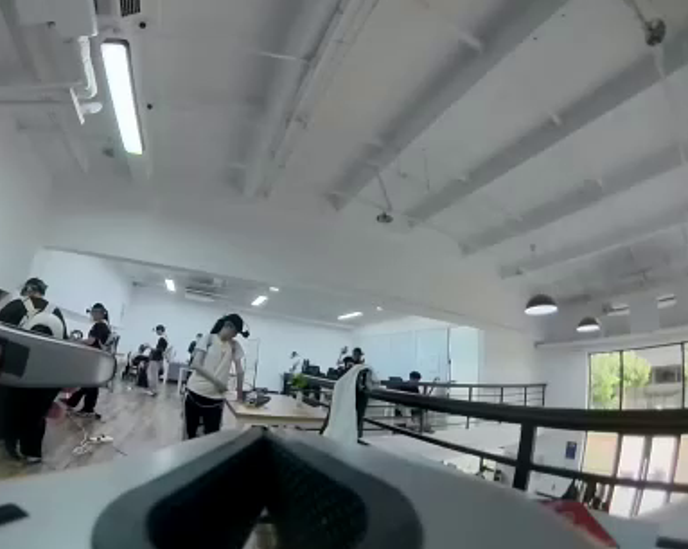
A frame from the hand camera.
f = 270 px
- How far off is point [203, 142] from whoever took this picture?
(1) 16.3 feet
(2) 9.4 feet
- 2
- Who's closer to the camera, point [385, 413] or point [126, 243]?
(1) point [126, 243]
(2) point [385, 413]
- 1
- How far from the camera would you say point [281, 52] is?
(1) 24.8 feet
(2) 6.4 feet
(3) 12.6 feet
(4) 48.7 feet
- 2
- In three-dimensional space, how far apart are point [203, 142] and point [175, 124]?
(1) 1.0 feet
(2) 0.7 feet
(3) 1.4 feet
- 3
